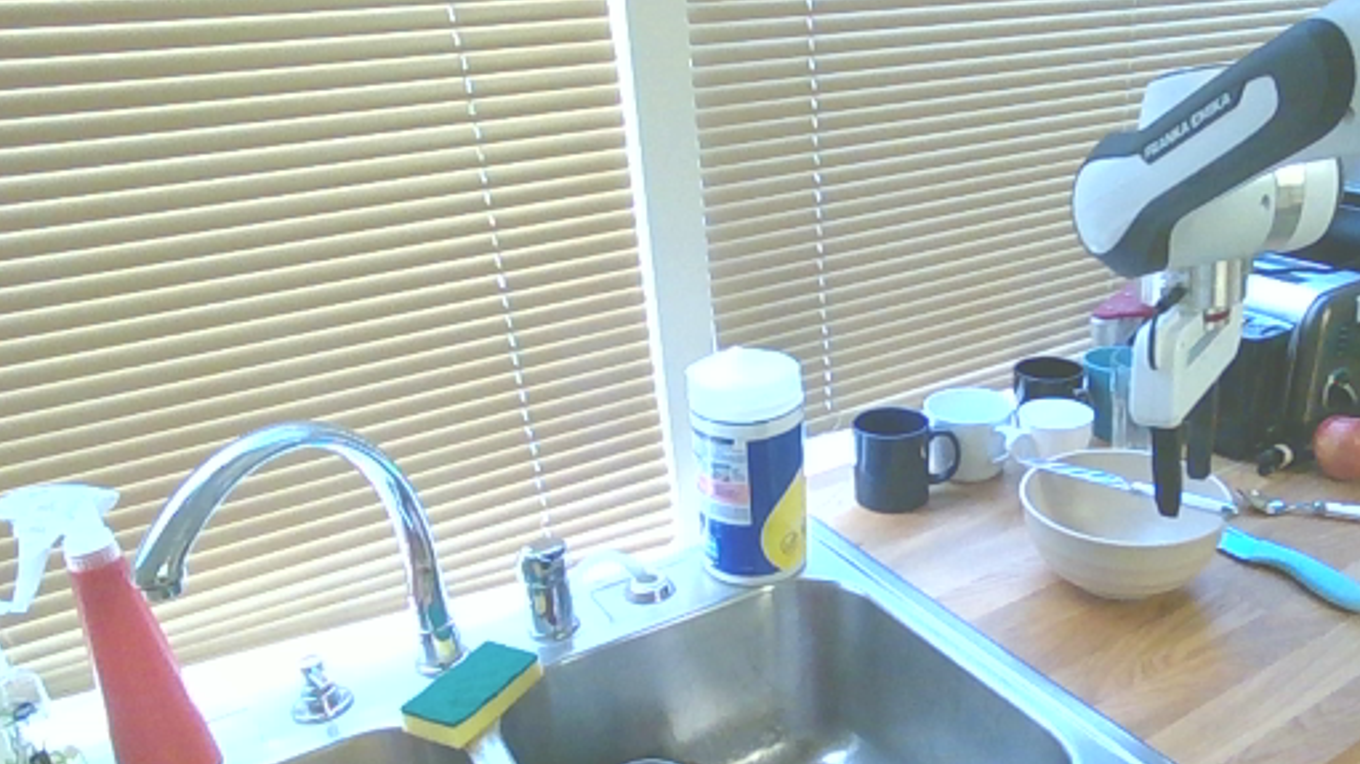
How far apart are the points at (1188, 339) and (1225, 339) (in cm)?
11.5
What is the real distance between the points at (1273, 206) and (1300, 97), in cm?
16.7
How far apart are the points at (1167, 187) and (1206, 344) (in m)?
0.243
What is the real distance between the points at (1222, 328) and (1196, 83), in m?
0.218
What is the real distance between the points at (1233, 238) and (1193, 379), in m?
0.154
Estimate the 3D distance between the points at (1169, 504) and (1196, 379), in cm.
10.9
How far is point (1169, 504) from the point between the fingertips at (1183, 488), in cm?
4.9
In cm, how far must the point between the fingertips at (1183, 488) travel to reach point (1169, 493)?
5.3
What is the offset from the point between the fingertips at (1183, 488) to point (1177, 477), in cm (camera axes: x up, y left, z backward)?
1.2, 2.6, 5.7
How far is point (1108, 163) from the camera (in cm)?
69.1
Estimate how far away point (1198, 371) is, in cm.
83.4
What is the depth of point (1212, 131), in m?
0.596
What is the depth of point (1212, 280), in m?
0.800
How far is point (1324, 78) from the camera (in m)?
0.522
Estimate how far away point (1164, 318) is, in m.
0.791
